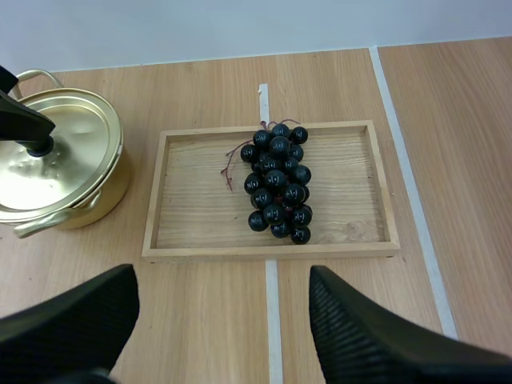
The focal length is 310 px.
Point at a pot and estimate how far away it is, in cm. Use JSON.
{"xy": [65, 162], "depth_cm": 31.8}
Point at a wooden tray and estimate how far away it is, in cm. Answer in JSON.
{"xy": [196, 216], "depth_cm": 35.2}
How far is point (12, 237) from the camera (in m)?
0.37
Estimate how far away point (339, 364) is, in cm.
8.3
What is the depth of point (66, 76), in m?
0.48
